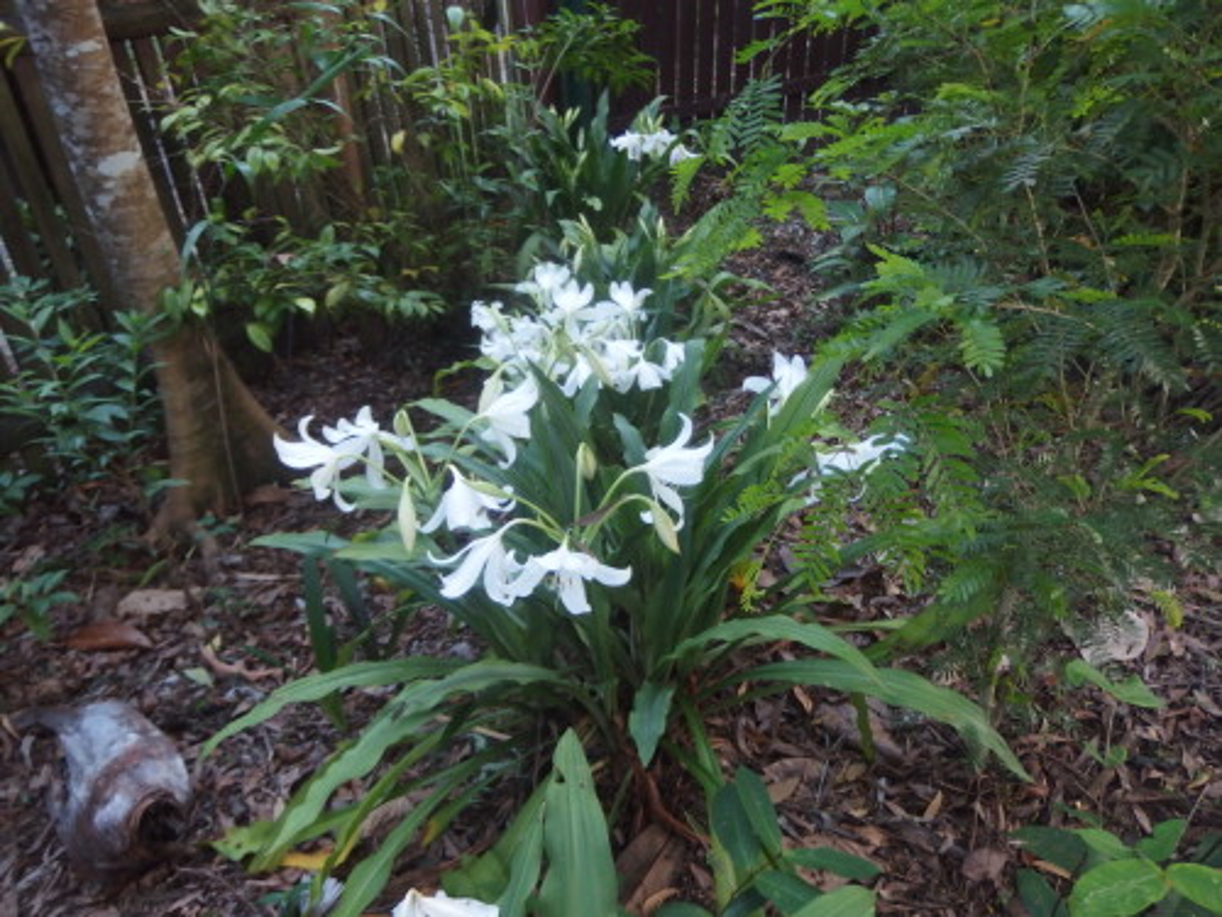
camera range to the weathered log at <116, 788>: 1053 millimeters
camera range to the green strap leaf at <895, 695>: 902 millimeters
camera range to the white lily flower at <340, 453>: 861 millimeters
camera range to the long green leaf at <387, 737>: 931 millimeters
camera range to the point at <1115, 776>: 1030 millimeters
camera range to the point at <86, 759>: 1101 millimeters
